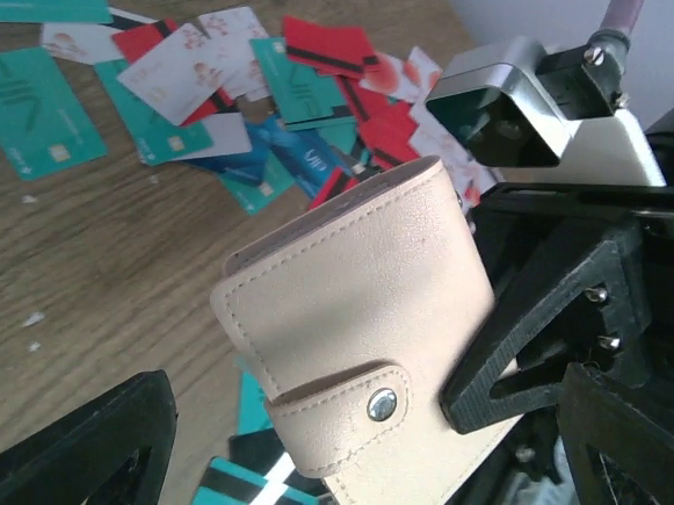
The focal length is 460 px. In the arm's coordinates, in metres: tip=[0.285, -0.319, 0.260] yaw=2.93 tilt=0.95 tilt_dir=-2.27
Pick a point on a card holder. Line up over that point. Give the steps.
Card holder: pixel (353, 308)
Going straight down, the gripper lands at: (304, 397)
Offset right in the image: about 0.009 m
Offset up in the image: about 0.023 m
Image right, in the arm's axes = (cos(yaw), sin(yaw)) = (cos(2.93), sin(2.93)) = (-0.978, 0.210)
Image up, in the arm's axes = (-sin(yaw), cos(yaw)) = (-0.210, -0.978)
Move = offset right * image right + offset up * image up = 0.009 * (-0.978, 0.210) + 0.023 * (-0.210, -0.978) = (-0.014, -0.021) m
Goal = tip + move = (0.285, -0.319) + (-0.014, -0.021) = (0.271, -0.340) m
Length of the move = sqrt((-0.014)^2 + (-0.021)^2) = 0.025 m
Lined up to begin with (within 0.02 m)? 0.025 >= 0.02, so no
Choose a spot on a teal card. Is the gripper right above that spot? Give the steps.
Teal card: pixel (41, 127)
Going straight down, the gripper lands at: (304, 397)
Offset right in the image: about -0.098 m
Offset up in the image: about 0.169 m
Image right, in the arm's axes = (cos(yaw), sin(yaw)) = (cos(2.93), sin(2.93)) = (-0.978, 0.210)
Image up, in the arm's axes = (-sin(yaw), cos(yaw)) = (-0.210, -0.978)
Move = offset right * image right + offset up * image up = -0.098 * (-0.978, 0.210) + 0.169 * (-0.210, -0.978) = (0.060, -0.186) m
Goal = tip + move = (0.285, -0.319) + (0.060, -0.186) = (0.345, -0.505) m
Length of the move = sqrt(0.060^2 + (-0.186)^2) = 0.195 m
Lined up (within 0.02 m)? 0.195 >= 0.02, so no
